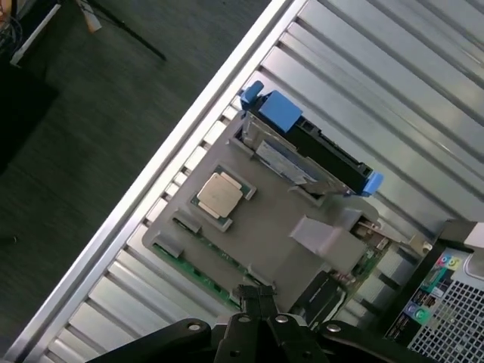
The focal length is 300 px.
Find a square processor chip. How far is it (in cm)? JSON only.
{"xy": [220, 195], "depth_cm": 34.9}
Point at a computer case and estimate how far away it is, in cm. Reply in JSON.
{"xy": [445, 317], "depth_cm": 30.0}
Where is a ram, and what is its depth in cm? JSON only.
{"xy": [198, 274], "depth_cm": 34.8}
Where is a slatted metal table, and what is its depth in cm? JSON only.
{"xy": [362, 68], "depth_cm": 38.0}
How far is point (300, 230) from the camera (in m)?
0.347
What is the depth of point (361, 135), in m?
0.378
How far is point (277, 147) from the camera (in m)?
0.246
